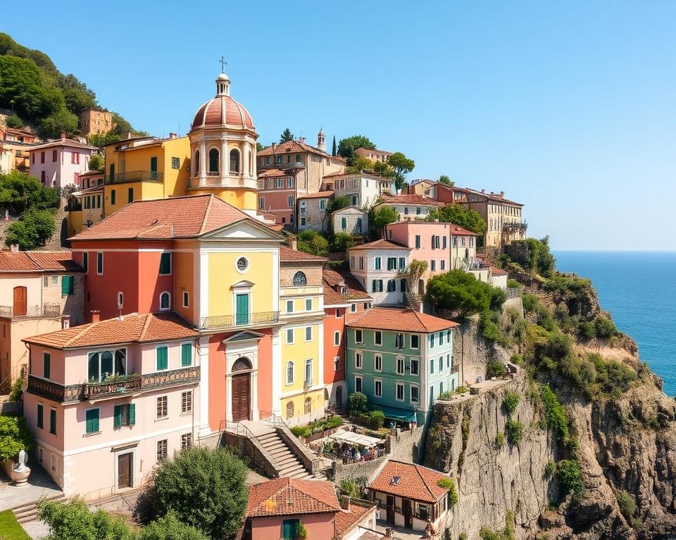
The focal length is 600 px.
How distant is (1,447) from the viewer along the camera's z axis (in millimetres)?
26578

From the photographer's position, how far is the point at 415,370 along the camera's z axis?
4244cm

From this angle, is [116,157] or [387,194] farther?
[387,194]

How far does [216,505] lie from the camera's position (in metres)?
25.8

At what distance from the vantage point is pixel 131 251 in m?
33.0

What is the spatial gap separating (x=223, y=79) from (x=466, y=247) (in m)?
28.9

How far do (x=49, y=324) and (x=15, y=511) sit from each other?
1195 cm

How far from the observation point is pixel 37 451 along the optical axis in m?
27.9

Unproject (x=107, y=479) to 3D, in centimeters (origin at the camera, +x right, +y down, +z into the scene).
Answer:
(-1063, 969, 2745)

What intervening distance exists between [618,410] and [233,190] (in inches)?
1717

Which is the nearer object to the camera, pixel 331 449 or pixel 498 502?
pixel 331 449

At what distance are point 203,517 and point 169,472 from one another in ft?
8.50

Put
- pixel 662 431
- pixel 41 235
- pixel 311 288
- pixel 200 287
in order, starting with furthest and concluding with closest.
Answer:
pixel 662 431 → pixel 41 235 → pixel 311 288 → pixel 200 287

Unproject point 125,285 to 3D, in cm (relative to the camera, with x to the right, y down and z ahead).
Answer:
(-1184, 88, 3322)

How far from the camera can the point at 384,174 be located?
77938 millimetres

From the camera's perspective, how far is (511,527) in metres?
46.9

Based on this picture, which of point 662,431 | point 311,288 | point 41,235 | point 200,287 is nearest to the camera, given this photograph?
point 200,287

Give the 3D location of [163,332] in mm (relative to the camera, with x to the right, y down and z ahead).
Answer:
(-8858, 3168, 30266)

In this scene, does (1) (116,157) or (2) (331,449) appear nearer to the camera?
(2) (331,449)

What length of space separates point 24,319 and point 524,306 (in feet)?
159

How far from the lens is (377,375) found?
144 ft

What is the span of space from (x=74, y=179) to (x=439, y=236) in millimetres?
37191

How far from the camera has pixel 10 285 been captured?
33.6m
